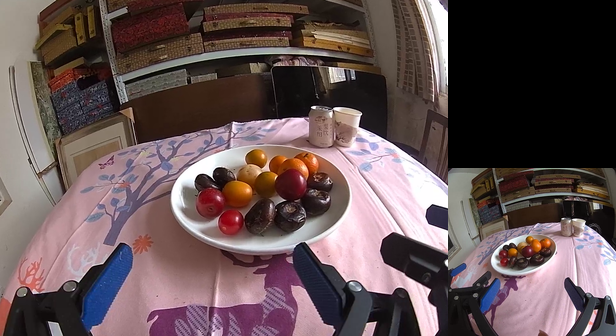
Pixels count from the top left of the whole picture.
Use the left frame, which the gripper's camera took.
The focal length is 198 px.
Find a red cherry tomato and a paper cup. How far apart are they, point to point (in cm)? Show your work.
Red cherry tomato: pixel (230, 222), depth ≈ 21.6 cm
Paper cup: pixel (346, 127), depth ≈ 35.2 cm
Difference across the image ≈ 33.3 cm
Depth difference = 35.2 - 21.6 = 13.6 cm
Total distance = √(difference across the image² + depth difference²) = √(33.3² + 13.6²) = 36.0 cm
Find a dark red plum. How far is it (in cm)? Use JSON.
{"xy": [291, 185], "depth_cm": 22.4}
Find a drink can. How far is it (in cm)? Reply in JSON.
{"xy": [321, 126], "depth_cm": 37.3}
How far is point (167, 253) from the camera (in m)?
0.228
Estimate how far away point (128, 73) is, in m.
0.971
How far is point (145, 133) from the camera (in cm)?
112.7
